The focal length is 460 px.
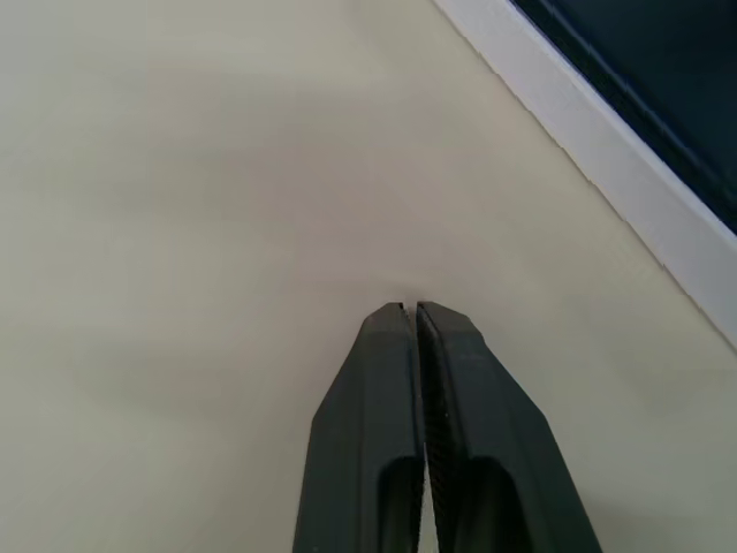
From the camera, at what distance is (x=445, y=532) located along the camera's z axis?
68 mm

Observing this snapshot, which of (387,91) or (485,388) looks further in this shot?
(387,91)

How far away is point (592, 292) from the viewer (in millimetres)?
100

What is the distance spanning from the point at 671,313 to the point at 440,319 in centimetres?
5.6

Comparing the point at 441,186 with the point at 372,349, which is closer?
the point at 372,349

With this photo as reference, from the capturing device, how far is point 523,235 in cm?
10.3

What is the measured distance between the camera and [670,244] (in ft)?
0.32

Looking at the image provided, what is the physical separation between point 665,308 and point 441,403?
2.52 inches

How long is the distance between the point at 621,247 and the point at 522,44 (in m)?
0.05

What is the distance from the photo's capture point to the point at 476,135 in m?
0.11

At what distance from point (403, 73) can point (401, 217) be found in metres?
0.04

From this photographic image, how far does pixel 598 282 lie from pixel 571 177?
2.5cm

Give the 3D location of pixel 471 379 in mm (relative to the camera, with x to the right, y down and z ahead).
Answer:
(15, 15, 68)

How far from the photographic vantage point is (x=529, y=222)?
104mm

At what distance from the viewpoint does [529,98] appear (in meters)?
0.11

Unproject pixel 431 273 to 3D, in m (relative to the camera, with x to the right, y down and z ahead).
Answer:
(0.014, -0.001, 0.102)

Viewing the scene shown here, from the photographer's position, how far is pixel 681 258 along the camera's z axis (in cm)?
9.7

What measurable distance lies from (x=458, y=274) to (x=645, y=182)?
0.04 m

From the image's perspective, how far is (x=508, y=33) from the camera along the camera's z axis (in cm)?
10.5

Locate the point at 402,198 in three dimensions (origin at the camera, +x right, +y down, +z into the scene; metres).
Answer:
(0.008, -0.019, 0.106)

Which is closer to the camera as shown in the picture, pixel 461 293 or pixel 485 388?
pixel 485 388
